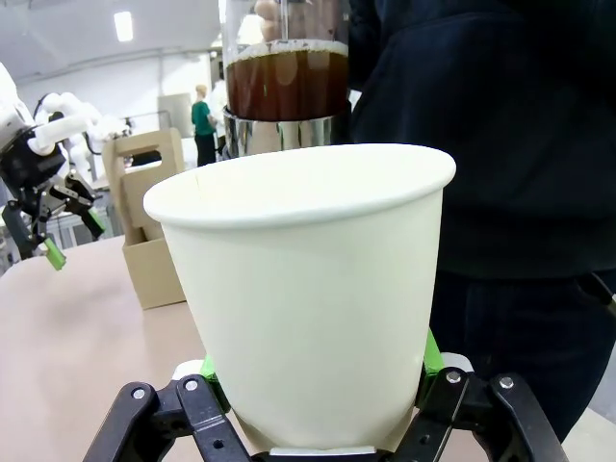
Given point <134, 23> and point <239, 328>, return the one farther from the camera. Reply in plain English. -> Point <134, 23> lies farther out.
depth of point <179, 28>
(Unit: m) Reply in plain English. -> That's 4.13 meters.
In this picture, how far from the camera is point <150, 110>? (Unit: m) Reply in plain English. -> Somewhere near 5.48 meters.
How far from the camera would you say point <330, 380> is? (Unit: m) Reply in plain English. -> Estimated at 0.08 meters.
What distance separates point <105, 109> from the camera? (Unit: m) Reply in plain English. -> It's about 5.14 meters away.
